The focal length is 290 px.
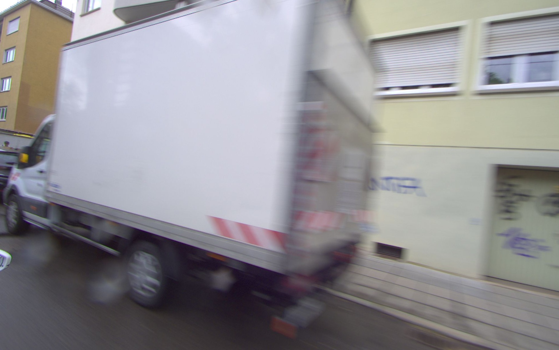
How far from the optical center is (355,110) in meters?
2.84

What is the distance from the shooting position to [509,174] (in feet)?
19.6

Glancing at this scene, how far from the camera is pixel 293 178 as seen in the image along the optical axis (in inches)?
85.5

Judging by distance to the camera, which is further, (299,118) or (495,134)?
(495,134)

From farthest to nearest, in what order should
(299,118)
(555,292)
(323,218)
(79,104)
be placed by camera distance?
(555,292) → (79,104) → (323,218) → (299,118)

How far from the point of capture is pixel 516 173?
5.92 m

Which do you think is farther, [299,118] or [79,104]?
[79,104]

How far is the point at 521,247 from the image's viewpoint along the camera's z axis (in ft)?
19.0

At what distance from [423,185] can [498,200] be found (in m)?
1.46

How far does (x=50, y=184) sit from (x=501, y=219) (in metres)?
8.24

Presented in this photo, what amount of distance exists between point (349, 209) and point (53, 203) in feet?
13.6

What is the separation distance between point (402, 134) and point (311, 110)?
523 centimetres

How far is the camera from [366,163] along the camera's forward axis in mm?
3300

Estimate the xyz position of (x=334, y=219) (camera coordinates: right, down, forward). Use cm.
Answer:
(49, 32, 265)

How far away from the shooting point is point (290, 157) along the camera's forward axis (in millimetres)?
2196

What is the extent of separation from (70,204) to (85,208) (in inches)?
17.7

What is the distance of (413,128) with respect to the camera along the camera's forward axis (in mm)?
6605

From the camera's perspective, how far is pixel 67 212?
4762mm

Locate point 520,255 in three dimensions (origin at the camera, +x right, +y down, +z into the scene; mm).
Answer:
(4854, 1405, 5816)

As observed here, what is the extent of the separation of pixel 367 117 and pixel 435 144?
3.75 m

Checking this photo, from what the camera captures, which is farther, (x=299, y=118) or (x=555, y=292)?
(x=555, y=292)

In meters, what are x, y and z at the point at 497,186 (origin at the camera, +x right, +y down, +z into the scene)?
(4.56, 0.07, 6.05)

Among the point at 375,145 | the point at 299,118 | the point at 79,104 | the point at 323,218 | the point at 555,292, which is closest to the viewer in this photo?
the point at 299,118
